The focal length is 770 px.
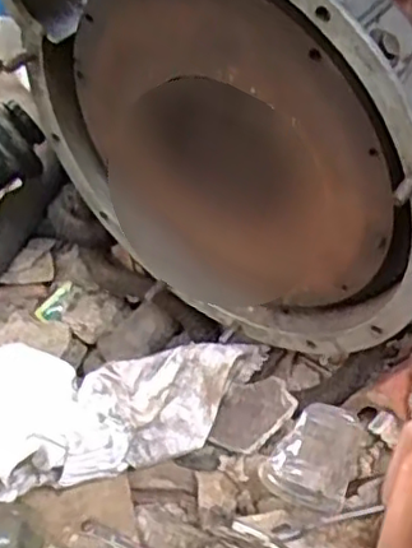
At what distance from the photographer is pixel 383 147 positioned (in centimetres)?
46.0

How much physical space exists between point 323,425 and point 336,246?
0.190 metres

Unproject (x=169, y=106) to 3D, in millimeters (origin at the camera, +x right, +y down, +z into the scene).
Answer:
(-25, -117, 554)

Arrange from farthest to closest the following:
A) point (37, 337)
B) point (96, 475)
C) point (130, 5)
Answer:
point (37, 337) → point (96, 475) → point (130, 5)

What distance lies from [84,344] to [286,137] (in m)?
0.346

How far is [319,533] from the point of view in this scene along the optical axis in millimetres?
611

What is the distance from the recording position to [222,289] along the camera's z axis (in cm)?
66.6

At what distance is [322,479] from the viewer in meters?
0.636

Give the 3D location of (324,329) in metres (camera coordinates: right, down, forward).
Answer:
(0.095, 0.045, 0.608)

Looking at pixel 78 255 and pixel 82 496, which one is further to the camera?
pixel 78 255

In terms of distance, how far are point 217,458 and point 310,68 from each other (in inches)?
14.49

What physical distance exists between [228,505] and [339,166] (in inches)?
12.37

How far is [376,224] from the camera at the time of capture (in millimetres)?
509

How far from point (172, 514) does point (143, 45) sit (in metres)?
0.378

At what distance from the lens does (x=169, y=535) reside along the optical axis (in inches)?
24.97

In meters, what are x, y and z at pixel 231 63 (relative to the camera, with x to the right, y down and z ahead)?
(0.017, -0.132, 0.493)

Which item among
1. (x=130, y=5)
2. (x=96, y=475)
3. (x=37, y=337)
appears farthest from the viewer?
(x=37, y=337)

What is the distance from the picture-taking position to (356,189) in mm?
502

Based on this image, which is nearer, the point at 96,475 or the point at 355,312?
the point at 355,312

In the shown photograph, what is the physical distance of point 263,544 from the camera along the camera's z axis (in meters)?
0.611

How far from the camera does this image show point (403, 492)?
198 millimetres

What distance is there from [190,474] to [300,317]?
17.5 cm

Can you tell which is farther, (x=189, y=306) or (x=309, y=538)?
(x=189, y=306)
